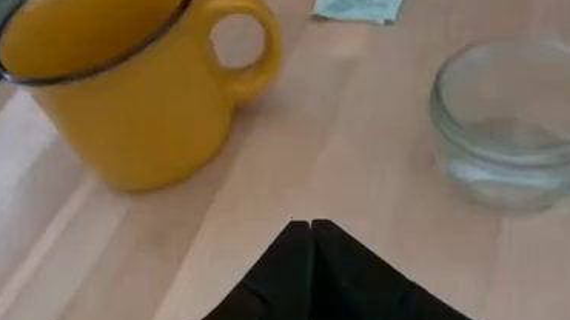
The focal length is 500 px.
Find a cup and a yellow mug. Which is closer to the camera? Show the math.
Cup: at (526, 99), depth ≈ 23.8 cm
Yellow mug: at (105, 45), depth ≈ 30.6 cm
Depths: 23.8 < 30.6
Closer to the camera: cup
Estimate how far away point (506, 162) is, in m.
0.202
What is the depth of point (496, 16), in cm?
32.0
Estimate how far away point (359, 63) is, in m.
0.324
